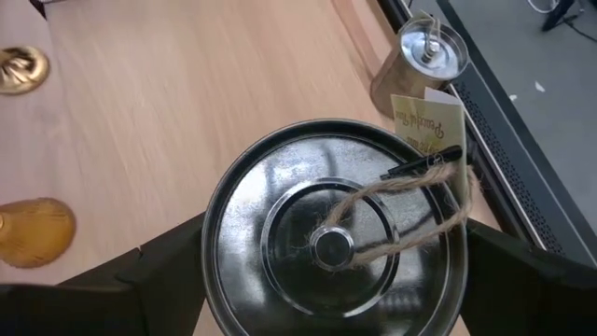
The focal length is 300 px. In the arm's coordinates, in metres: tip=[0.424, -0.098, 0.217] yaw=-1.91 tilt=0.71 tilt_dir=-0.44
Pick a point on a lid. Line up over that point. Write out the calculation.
Lid: pixel (336, 243)
Going straight down, the gripper lands at: (325, 221)
Offset right in the picture ≈ -0.002 m
Offset up in the picture ≈ -0.010 m
Picture right, in the arm's axes = (cos(yaw), sin(yaw)) = (cos(-1.91), sin(-1.91)) = (-0.333, -0.943)
Picture up, in the arm's axes = (-sin(yaw), cos(yaw)) = (0.943, -0.333)
Move = offset right * picture right + offset up * picture up = -0.002 * (-0.333, -0.943) + (-0.010) * (0.943, -0.333) = (-0.009, 0.005) m
Target = tip + move = (0.424, -0.098) + (-0.009, 0.005) = (0.415, -0.093) m
Length of the move = sqrt((-0.009)^2 + 0.005^2) = 0.010 m
Already lined up (within 0.02 m)? 0.010 < 0.02, so yes
